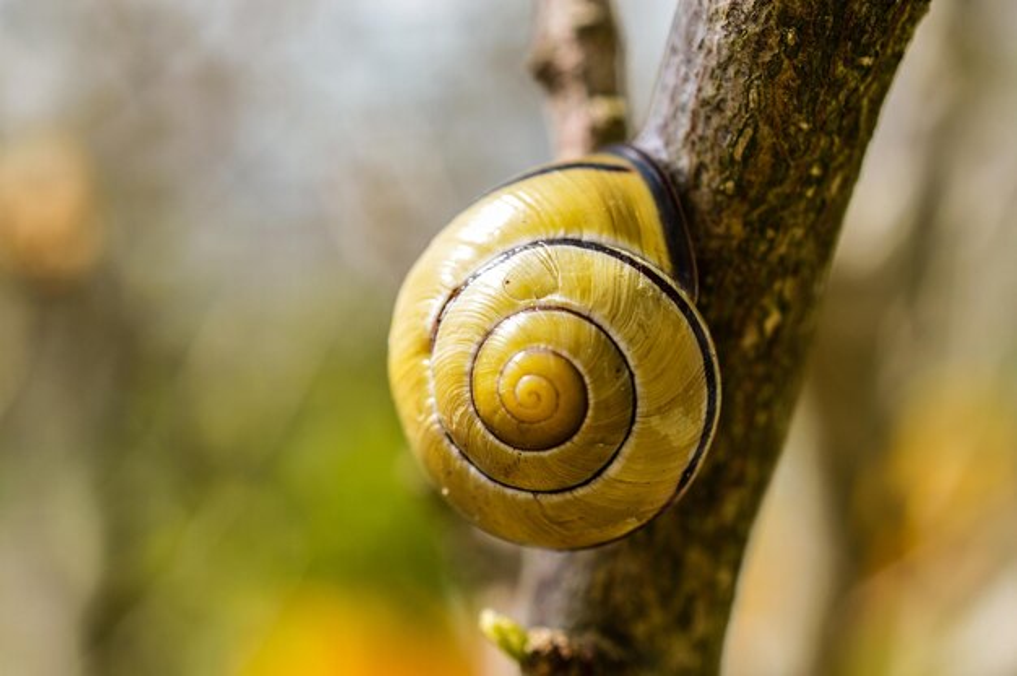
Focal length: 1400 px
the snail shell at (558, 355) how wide It's about 22mm across.
